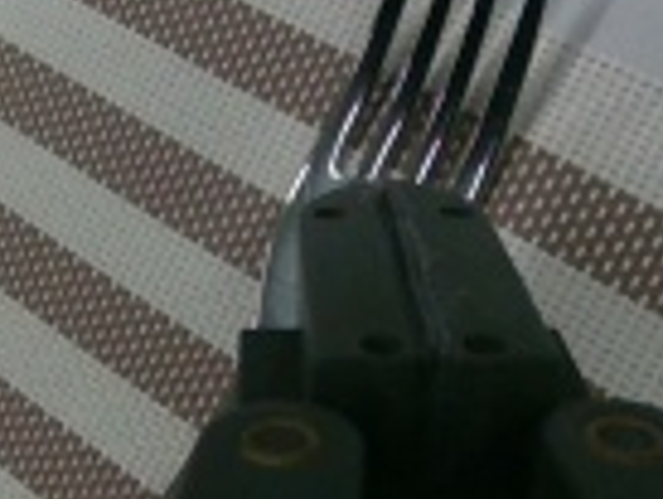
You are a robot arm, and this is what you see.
Measure the spot at 389,496 to the fork located at 437,16, straight line. Answer in centimeters. Round it. Answer: 9 centimeters
Depth estimate for the fork located at 437,16, please. Answer in centimeters. Round it. Answer: 15 centimeters
If I drew a straight line from the spot at 457,433 to the spot at 384,201, how long would it be in centimeters? Round it. Answer: 3 centimeters
dist the spot at 60,210 to the spot at 641,65 in centimeters? Round it. Answer: 9 centimeters
